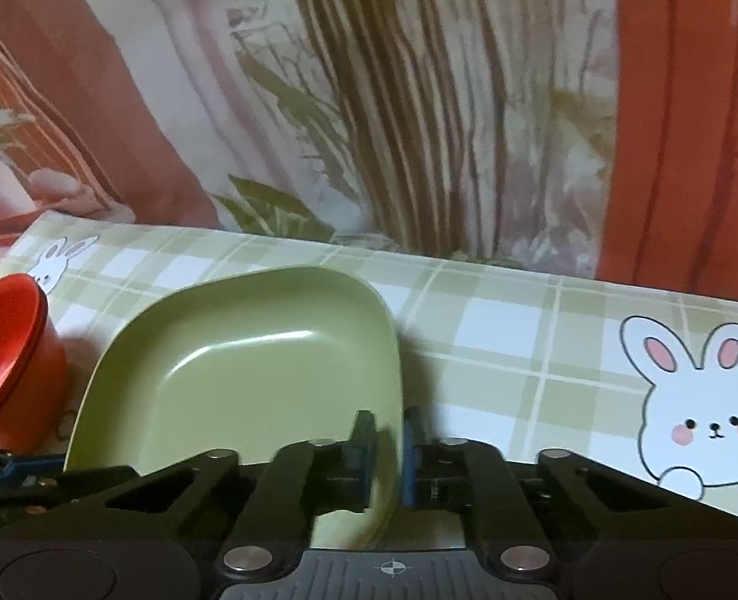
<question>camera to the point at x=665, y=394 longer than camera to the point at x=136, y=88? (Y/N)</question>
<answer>N.</answer>
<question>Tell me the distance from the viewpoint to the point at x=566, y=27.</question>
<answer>I'd say 15.8 cm.</answer>
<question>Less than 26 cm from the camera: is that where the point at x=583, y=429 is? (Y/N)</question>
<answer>Y.</answer>
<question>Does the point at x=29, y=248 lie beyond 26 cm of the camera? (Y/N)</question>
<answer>Y.</answer>
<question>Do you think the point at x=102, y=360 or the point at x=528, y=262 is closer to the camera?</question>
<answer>The point at x=102, y=360.</answer>
